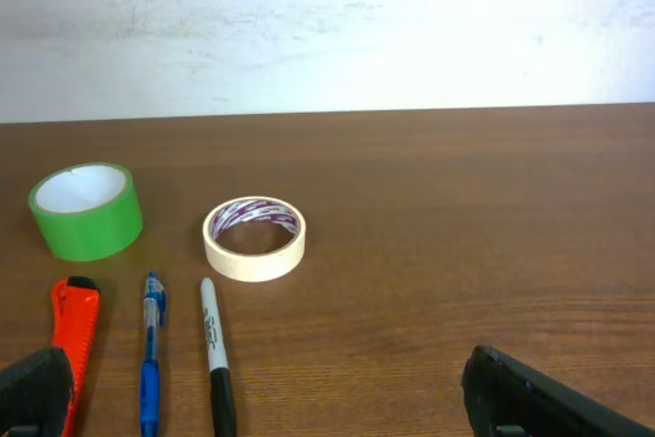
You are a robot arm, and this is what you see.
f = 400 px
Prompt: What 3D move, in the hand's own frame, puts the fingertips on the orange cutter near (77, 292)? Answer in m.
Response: 0.148 m left, 0.109 m down and 0.180 m forward

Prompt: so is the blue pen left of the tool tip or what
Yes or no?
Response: Yes

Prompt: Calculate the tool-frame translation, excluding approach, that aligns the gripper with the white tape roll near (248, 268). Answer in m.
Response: 0.019 m left and 0.103 m down

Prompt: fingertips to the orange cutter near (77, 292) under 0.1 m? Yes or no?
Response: No

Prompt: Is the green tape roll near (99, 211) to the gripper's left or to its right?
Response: Left

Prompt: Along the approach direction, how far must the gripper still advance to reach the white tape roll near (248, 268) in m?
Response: 0.205 m

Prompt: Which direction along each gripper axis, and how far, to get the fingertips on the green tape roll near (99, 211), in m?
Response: 0.141 m left, 0.063 m down and 0.230 m forward

